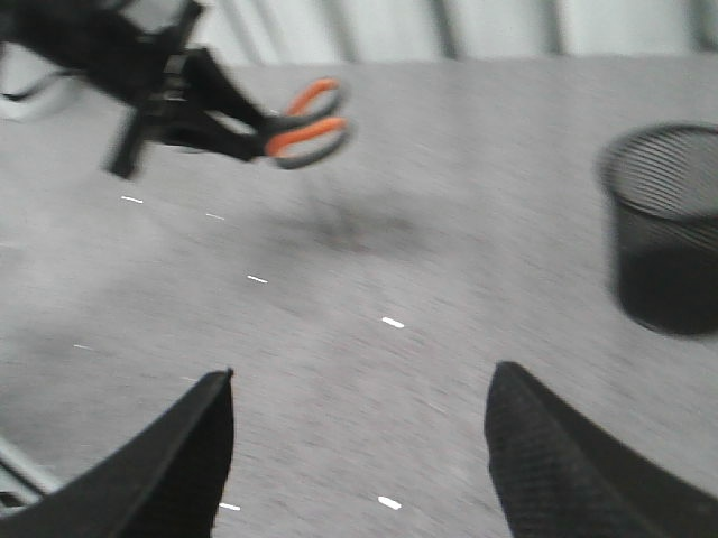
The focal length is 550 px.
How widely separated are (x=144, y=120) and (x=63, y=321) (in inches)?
11.00

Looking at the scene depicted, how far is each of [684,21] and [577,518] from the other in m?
0.653

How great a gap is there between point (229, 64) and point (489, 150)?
1.881ft

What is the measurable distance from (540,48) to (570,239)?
1.136ft

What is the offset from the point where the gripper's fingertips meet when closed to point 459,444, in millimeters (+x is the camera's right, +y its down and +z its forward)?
(56, 79, 208)

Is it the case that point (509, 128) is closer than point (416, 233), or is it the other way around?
point (416, 233)

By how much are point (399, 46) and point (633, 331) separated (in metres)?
0.542

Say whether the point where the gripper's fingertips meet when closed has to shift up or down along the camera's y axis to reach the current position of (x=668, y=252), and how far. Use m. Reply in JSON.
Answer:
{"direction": "up", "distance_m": 0.034}

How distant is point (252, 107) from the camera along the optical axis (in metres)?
0.417

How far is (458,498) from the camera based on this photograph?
0.302m

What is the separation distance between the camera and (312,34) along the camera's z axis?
31.98 inches

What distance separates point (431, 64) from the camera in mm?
731

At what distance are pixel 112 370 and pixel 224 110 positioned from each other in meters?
0.236

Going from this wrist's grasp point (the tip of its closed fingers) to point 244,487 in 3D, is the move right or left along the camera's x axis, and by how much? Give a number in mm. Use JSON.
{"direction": "left", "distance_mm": 75}

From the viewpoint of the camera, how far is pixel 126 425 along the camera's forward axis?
1.357ft

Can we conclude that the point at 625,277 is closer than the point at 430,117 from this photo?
Yes

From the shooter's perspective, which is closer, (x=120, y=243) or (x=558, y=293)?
(x=558, y=293)

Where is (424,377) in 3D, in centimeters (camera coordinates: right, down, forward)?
(4.1, 8.0, 36.8)

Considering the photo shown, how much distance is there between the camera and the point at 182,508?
0.082 meters

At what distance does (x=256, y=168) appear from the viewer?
2.157 feet

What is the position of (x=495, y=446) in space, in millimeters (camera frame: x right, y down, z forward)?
(26, 37, 108)

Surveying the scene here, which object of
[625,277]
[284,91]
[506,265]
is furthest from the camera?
[284,91]

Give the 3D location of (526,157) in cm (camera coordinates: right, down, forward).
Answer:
(15.5, -9.4, 52.2)

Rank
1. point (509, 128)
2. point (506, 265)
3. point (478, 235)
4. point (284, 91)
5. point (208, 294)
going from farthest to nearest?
point (284, 91)
point (509, 128)
point (208, 294)
point (478, 235)
point (506, 265)

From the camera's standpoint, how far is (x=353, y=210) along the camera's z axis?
0.537 m

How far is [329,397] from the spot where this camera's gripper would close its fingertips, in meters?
0.269

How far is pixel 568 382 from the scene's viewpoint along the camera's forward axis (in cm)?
33.6
